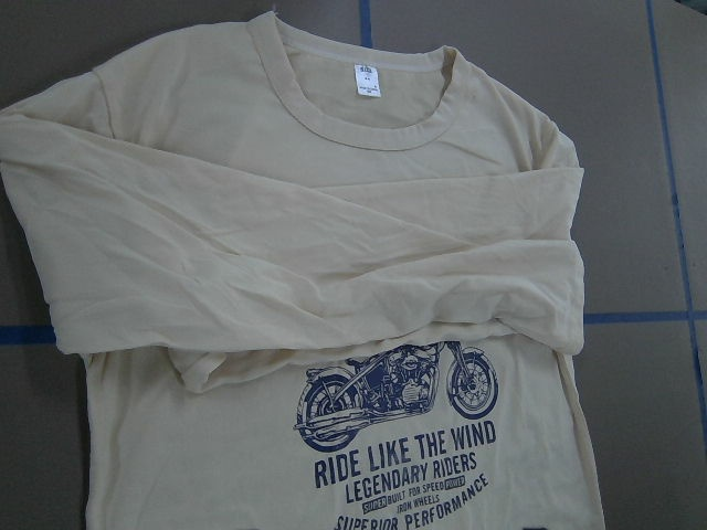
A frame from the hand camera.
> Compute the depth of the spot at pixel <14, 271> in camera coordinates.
about 27.8 centimeters
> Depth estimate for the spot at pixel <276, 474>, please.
about 32.4 centimeters
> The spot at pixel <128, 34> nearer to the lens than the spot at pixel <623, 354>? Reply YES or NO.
YES
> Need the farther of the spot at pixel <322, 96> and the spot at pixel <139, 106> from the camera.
the spot at pixel <322, 96>
